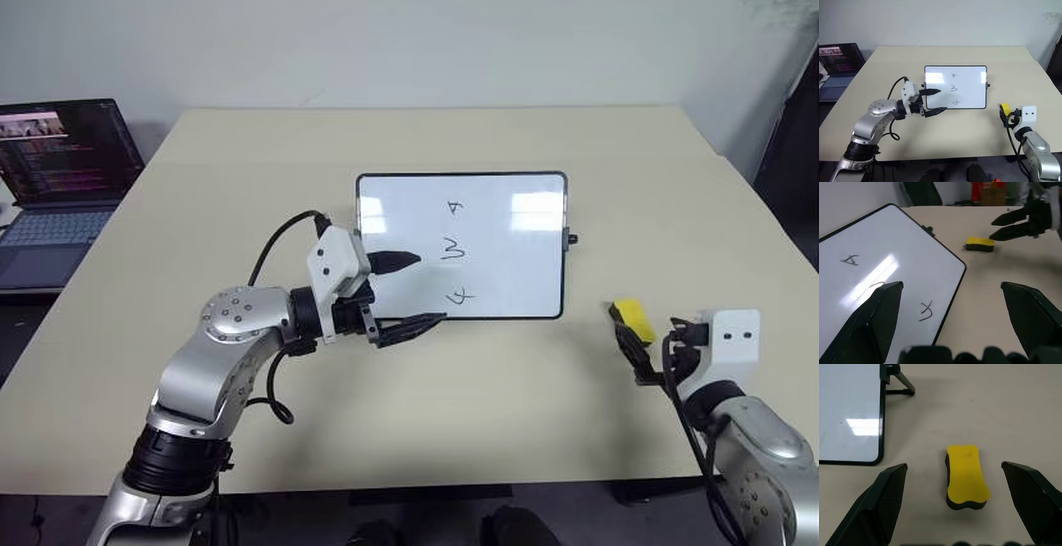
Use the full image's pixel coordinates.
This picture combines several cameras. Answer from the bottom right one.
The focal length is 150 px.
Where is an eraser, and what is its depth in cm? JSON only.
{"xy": [966, 476], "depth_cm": 15.2}
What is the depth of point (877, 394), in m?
0.176
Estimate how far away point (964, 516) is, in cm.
15.2
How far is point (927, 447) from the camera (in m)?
0.193
